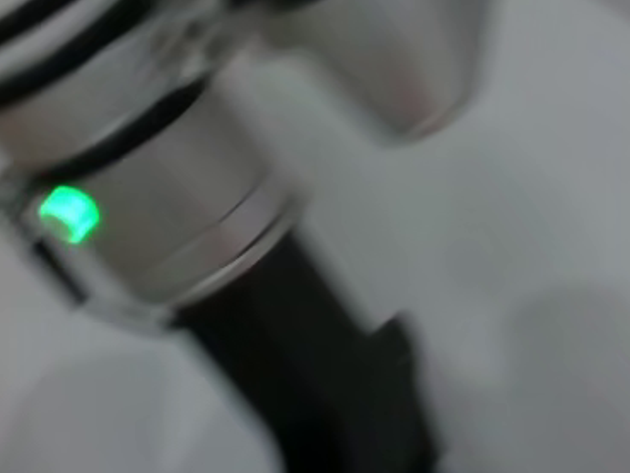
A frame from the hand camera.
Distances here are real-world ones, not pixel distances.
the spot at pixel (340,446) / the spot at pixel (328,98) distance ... 0.349 m
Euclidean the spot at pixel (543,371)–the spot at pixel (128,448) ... 0.195 m
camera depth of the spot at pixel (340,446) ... 0.305 m
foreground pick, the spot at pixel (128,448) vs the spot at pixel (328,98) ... the spot at pixel (128,448)
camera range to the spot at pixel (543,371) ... 0.457 m
